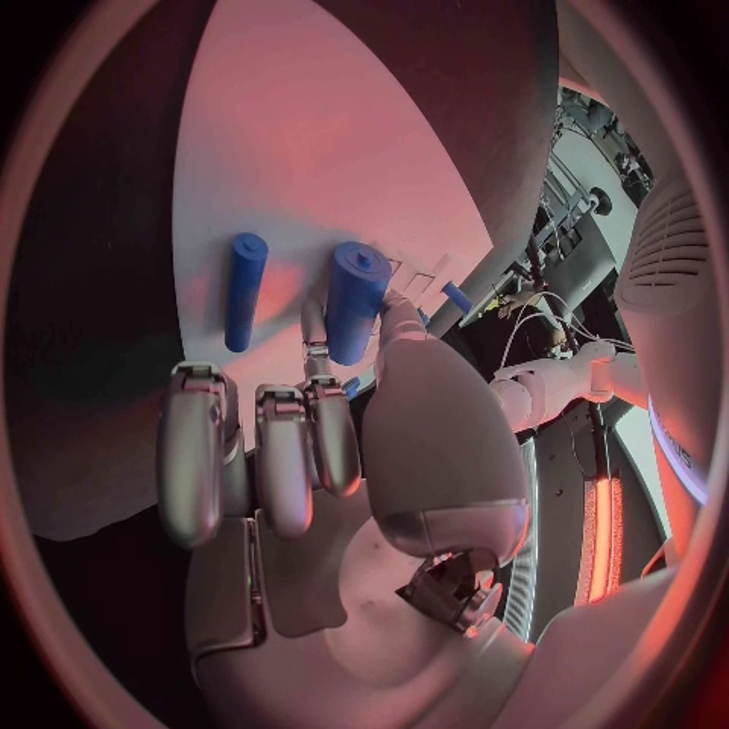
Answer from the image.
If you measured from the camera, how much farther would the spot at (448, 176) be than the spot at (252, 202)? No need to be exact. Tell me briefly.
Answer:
It's 0.05 metres farther away.
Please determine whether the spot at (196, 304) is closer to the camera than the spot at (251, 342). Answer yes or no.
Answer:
Yes.
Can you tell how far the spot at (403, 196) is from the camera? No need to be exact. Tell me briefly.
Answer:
The camera is 0.10 metres from the spot at (403, 196).
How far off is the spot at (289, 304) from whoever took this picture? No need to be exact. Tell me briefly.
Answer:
Roughly 0.12 metres.
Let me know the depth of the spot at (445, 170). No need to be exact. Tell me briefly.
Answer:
Close to 0.10 metres.
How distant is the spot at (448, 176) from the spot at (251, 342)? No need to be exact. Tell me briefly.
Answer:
Estimated: 0.16 metres.
